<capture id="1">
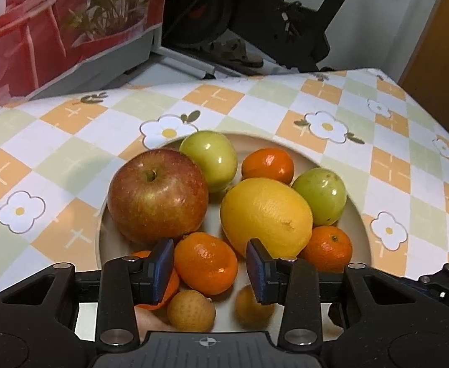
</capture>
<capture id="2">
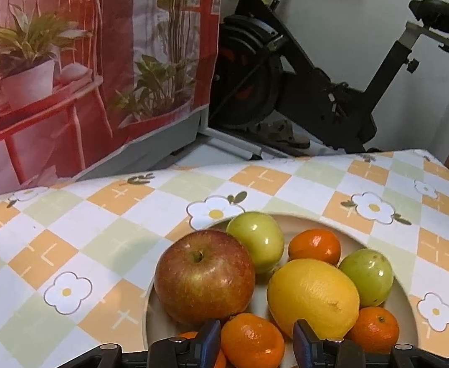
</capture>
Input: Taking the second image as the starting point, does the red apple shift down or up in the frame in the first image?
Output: up
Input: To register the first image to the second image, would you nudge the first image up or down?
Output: down
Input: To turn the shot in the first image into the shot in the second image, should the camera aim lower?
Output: no
